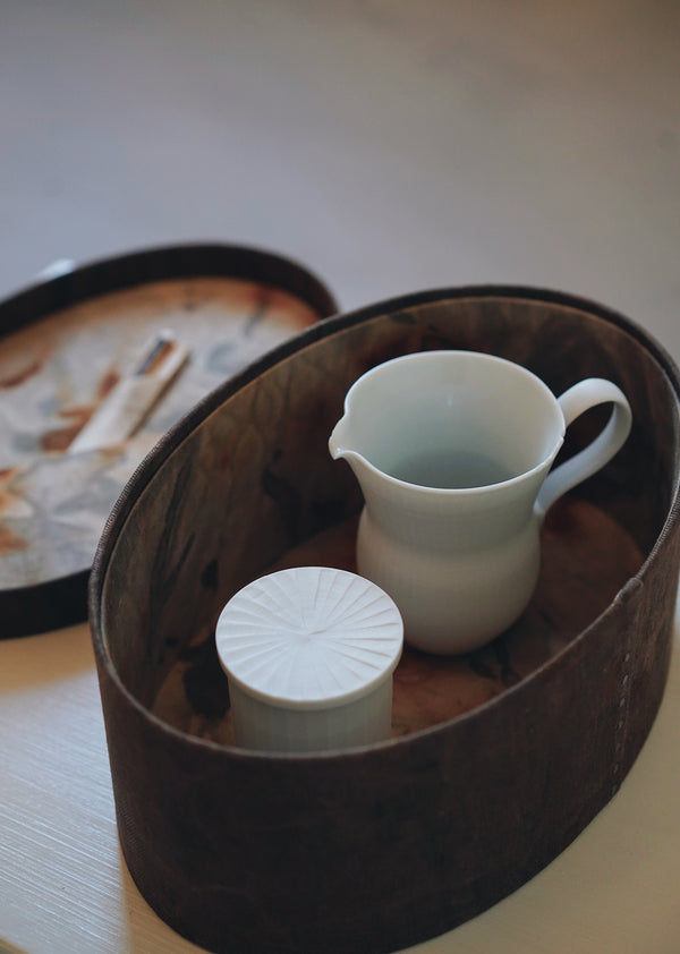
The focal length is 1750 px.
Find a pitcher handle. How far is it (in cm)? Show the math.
Position in the image: (596, 446)
Edges: (541, 517), (613, 384)
Span in pixels = √((613 - 541)² + (517 - 384)²) = 151 px
True span ≈ 6.3 cm
Depth = focal length · true span / span in pixels = 1750 · 6.3 / 151 = 73.0 cm
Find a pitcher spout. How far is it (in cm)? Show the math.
Position in the image: (346, 448)
Edges: (336, 425), (359, 479)
Span in pixels = √((359 - 336)² + (479 - 425)²) = 59 px
True span ≈ 2.4 cm
Depth = focal length · true span / span in pixels = 1750 · 2.4 / 59 = 71.2 cm
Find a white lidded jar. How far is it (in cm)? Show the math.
Position in the image: (311, 659)
Edges: (290, 750), (329, 567)
Span in pixels = √((329 - 290)² + (750 - 567)²) = 187 px
True span ≈ 6.9 cm
Depth = focal length · true span / span in pixels = 1750 · 6.9 / 187 = 64.6 cm
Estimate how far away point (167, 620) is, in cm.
72.6
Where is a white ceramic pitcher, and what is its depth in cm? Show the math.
Position in the image: (462, 485)
Edges: (422, 648), (492, 356)
Span in pixels = √((492 - 422)² + (648 - 356)²) = 300 px
True span ≈ 12.4 cm
Depth = focal length · true span / span in pixels = 1750 · 12.4 / 300 = 72.3 cm
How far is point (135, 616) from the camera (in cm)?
68.8
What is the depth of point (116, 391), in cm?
92.5
